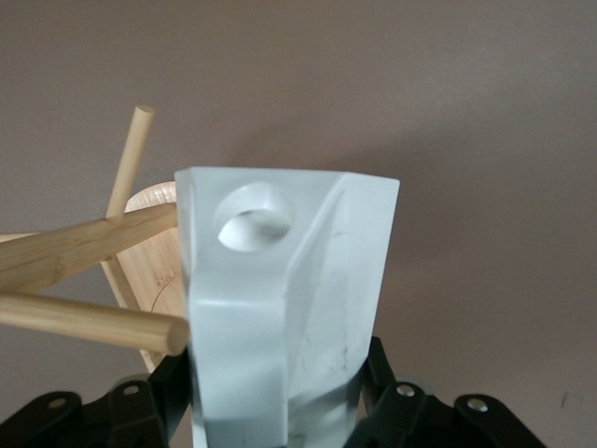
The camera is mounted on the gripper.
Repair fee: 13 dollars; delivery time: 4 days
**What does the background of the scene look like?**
The background is a plain, brownish-grey surface.

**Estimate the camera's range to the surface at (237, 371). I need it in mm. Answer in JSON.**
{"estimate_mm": 96}

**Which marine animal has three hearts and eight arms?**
The octopus

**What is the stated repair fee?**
The stated repair fee is 13 dollars.

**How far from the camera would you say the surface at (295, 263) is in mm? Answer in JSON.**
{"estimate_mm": 97}

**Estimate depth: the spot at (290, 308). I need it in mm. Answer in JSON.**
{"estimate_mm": 94}

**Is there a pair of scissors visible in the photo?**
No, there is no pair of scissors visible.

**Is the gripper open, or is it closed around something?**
Closed around an object

